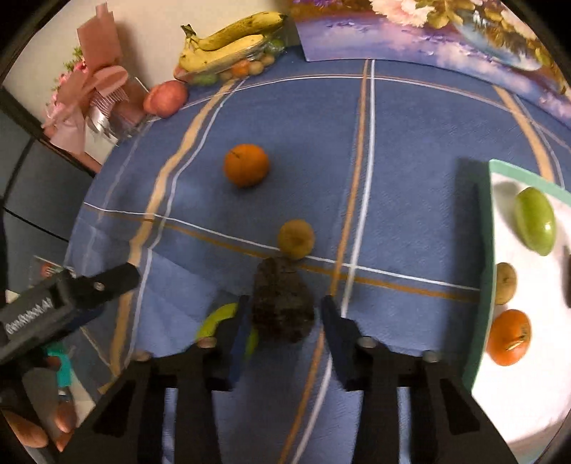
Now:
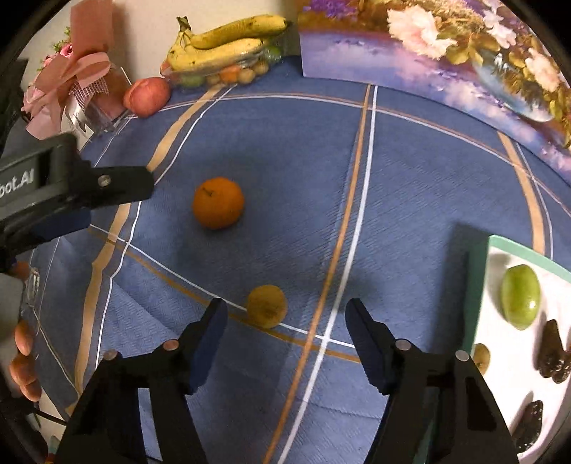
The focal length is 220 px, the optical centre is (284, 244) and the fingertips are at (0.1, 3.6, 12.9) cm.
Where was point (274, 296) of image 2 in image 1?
[302, 227]
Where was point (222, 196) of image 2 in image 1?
[248, 156]
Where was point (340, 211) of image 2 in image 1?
[353, 158]
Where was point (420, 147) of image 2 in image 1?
[417, 102]
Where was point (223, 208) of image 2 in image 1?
[250, 165]
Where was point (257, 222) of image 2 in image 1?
[281, 175]
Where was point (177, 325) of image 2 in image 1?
[215, 274]
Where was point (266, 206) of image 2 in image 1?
[287, 162]
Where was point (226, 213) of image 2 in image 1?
[253, 170]
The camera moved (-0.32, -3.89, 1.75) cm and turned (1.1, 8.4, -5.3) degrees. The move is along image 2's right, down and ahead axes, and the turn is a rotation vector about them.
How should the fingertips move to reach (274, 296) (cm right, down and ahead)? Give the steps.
In image 1: (302, 227)
Lens distortion: small
With the camera's turn undone = (302, 227) rotated by (-1.1, -8.4, 5.3) degrees = (271, 232)
Disparity in y = 232 − 296 = -64 px
Pixels from centre = 232 − 244 = -12 px
Depth = (focal length × move down − pixels from centre × move ahead) / disparity = (220 × (-3.89) − (-12) × 1.75) / (-64) = (-855.8 − (-21)) / (-64) = -834.8 / (-64) = 13.0 cm
Right of the camera = (x − centre x) × depth / focal length = (274 − 284) × 13.0 / 220 = -0.6 cm
Down from the camera = (y − centre y) × depth / focal length = (296 − 244) × 13.0 / 220 = 3.1 cm
Offset = (right, down, depth) − fingertips = (-0.6, 3.1, 13.0) − (0.1, 3.6, 12.9) = (-0.7, -0.5, 0.1) cm
Between the fingers? yes
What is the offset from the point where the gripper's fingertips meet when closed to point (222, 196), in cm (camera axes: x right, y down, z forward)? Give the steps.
In image 1: (248, 156)
Lens distortion: too large to triangulate
Depth ≈ 14.6 cm
Right of the camera ≈ -4.3 cm
Down from the camera ≈ -3.3 cm
Offset = (right, down, depth) − fingertips = (-4.3, -3.3, 14.6) − (0.1, 3.6, 12.9) = (-4.4, -6.9, 1.7) cm
Between the fingers? no
